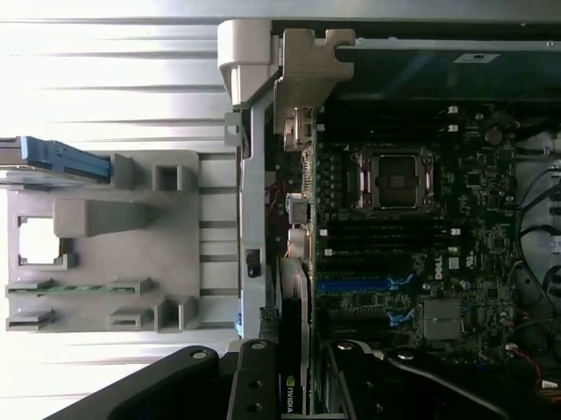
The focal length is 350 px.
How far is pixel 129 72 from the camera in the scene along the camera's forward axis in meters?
0.402

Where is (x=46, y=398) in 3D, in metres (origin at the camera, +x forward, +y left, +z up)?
(0.402, 0.274, -0.218)

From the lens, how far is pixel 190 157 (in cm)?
40.1

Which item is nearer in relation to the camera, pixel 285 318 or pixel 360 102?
pixel 285 318

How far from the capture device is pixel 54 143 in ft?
0.862

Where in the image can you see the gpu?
[301,95]

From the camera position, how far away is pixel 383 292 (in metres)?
0.393

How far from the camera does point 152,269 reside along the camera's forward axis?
1.312 ft

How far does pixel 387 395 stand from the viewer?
78 millimetres

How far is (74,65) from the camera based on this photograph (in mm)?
400

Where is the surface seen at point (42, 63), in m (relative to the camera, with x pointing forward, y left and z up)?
(0.400, 0.278, 0.177)

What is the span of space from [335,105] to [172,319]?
0.299 m

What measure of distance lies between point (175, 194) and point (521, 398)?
37.3 centimetres

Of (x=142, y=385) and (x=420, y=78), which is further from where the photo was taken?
(x=420, y=78)

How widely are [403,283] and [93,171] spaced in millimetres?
342

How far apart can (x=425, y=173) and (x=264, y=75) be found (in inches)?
9.30

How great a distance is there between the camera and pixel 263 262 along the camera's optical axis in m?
0.239
